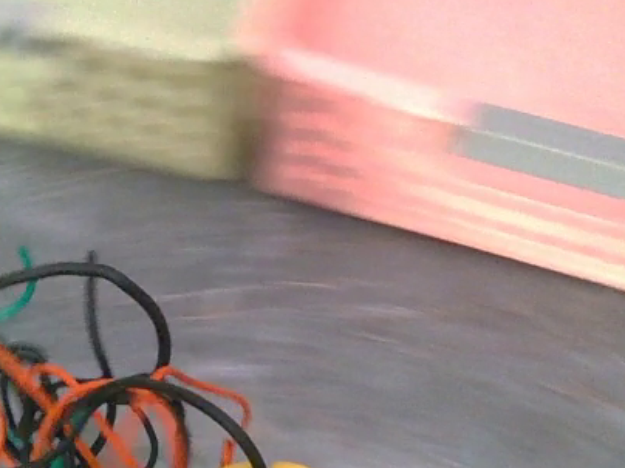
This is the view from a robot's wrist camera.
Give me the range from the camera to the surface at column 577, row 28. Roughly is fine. approximately 33 centimeters
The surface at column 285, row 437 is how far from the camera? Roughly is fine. approximately 21 centimeters
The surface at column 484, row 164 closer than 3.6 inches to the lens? no
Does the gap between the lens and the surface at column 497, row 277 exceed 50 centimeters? no
